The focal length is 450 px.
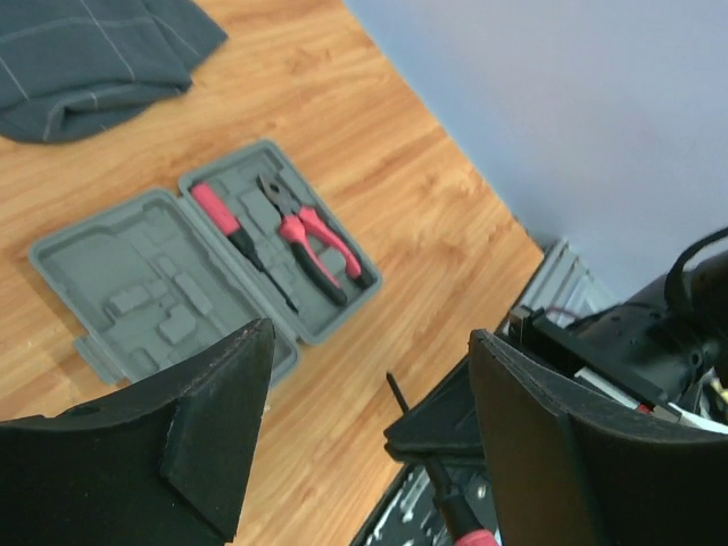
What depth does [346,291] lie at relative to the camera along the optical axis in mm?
467

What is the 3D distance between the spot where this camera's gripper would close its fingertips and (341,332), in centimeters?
31.5

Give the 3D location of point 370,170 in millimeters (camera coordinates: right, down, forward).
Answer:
(-1, -136, 567)

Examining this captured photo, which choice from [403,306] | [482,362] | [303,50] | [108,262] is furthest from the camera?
[303,50]

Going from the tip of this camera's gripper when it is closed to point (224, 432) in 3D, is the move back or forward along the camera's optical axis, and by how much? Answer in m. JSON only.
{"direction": "back", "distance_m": 0.047}

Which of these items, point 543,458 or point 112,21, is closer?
point 543,458

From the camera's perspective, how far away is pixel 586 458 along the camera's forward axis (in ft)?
0.215

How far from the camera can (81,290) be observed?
346mm

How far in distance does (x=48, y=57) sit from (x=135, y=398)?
429mm

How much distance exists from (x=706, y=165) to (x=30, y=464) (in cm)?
70.7

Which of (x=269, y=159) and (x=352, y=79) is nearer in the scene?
(x=269, y=159)

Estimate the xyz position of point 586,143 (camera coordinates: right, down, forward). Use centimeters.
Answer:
(30.6, -18.9, 62.5)

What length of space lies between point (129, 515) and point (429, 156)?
2.036 feet

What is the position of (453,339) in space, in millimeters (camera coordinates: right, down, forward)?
(99, 75, 536)

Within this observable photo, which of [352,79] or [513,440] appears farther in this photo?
[352,79]

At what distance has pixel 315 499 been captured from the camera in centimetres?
38.7

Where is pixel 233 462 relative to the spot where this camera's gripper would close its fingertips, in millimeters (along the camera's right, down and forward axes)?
(-33, 27, -40)

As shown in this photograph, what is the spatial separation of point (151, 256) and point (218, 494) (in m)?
0.331

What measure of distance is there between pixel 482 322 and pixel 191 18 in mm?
494

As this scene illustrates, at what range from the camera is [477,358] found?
13.3cm

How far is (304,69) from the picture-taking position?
22.45 inches

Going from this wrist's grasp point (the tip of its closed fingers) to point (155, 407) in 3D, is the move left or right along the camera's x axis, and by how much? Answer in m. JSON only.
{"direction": "left", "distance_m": 0.036}

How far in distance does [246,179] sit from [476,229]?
33.1 cm

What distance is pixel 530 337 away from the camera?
23.9cm

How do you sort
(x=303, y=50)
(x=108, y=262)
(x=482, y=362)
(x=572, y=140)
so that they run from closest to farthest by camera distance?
1. (x=482, y=362)
2. (x=108, y=262)
3. (x=303, y=50)
4. (x=572, y=140)

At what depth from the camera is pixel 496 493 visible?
111mm

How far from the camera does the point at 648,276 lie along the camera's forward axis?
2.255 ft
